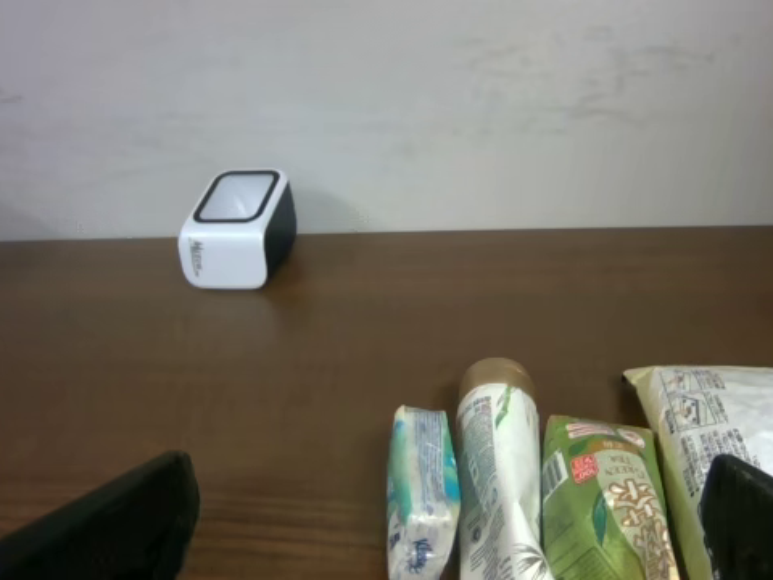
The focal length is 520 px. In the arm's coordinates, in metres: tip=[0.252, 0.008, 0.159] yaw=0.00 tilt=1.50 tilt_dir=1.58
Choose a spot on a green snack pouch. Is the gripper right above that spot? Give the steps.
Green snack pouch: pixel (604, 517)
Spot straight below the gripper: below the image
Offset right in the image ≈ 0.063 m
Offset up in the image ≈ 0.088 m
Image right, in the arm's axes = (cos(yaw), sin(yaw)) = (cos(0.00), sin(0.00)) = (1.000, 0.000)
Image up, in the arm's axes = (-sin(yaw), cos(yaw)) = (0.000, 1.000)
Move = offset right × image right + offset up × image up = 0.063 × (1.000, 0.000) + 0.088 × (0.000, 1.000) = (0.063, 0.088) m
New position = tip + move = (0.252, 0.008) + (0.063, 0.088) = (0.315, 0.096) m
Distance to move = √(0.063² + 0.088²) = 0.108 m
Lined up (within 0.02 m)? 0.108 ≥ 0.02, so no
